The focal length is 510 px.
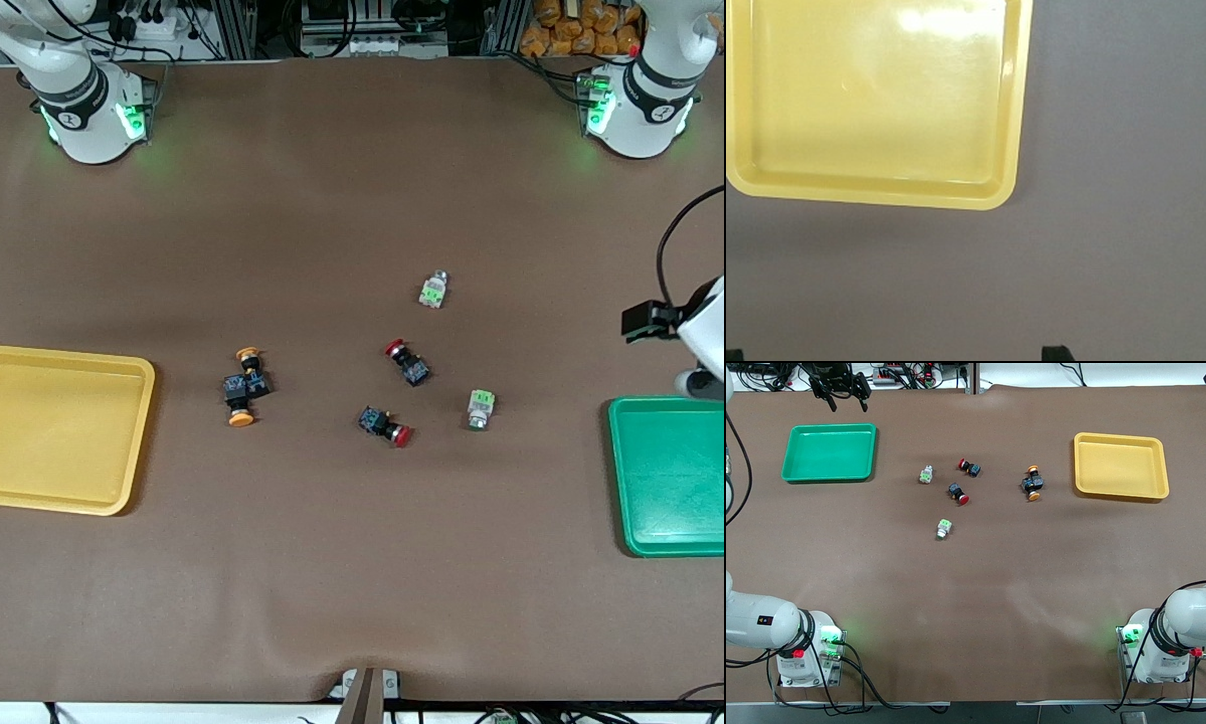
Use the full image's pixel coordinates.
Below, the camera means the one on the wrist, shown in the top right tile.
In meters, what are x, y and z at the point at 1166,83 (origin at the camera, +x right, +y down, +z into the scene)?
(0.225, -0.110, 0.584)

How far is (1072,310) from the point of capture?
642 mm

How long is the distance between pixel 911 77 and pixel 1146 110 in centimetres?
27.0

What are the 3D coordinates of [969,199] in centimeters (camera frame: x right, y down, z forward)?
(0.3, 2.1, 57.5)

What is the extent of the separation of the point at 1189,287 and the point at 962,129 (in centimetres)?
34.2

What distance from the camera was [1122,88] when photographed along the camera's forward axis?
58.3 cm

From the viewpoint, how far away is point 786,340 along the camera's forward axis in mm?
632

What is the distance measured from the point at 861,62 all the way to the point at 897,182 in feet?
0.470

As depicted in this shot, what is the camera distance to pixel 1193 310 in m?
0.649

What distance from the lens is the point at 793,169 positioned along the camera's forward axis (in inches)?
23.02

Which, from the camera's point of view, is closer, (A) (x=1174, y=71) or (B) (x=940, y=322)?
(A) (x=1174, y=71)

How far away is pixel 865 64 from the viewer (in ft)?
1.844

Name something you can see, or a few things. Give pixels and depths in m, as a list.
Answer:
- yellow tray (873,189): 0.572 m

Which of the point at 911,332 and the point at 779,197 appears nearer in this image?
the point at 779,197

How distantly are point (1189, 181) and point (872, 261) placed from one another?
38.8cm

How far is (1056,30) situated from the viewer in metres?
0.565

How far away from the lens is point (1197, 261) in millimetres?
635
